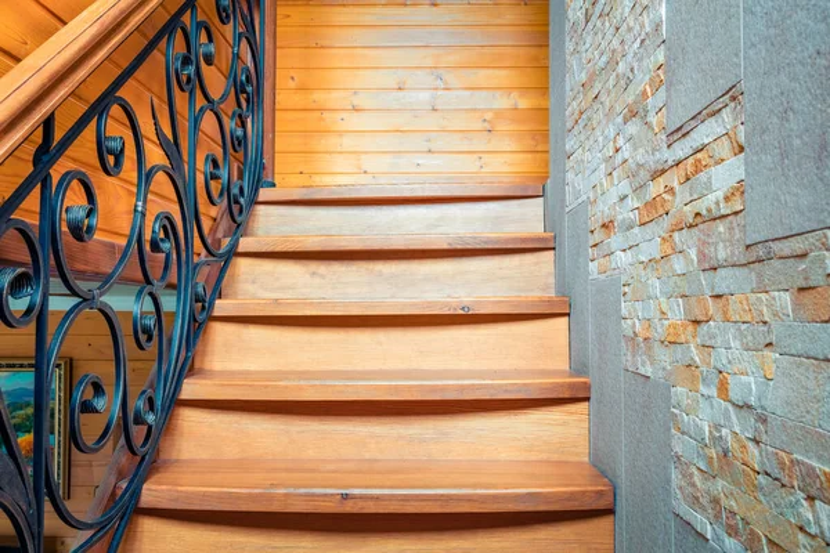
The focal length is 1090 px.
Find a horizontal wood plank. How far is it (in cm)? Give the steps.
Location: (376, 488)
Endpoints: (144, 484), (613, 492)
Size in pixels = √((613 - 144)² + (492 - 484)²) = 469 px
Real size ≈ 104.6 cm
Distance = focal length × real size / size in pixels = 1090 × 104.6 / 469 = 243.1 cm
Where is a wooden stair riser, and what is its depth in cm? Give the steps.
Location: (379, 433)
Endpoints: (168, 433), (587, 429)
Size in pixels = √((587 - 168)² + (433 - 429)²) = 419 px
Real size ≈ 102.4 cm
Distance = focal length × real size / size in pixels = 1090 × 102.4 / 419 = 266.4 cm
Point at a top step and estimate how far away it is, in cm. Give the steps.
Location: (403, 192)
Endpoints: (259, 195), (541, 190)
Size in pixels = √((541 - 259)² + (195 - 190)²) = 282 px
Real size ≈ 86.9 cm
Distance = focal length × real size / size in pixels = 1090 × 86.9 / 282 = 335.9 cm
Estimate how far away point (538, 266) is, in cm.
311.3
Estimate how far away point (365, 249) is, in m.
3.094
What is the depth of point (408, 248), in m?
3.092
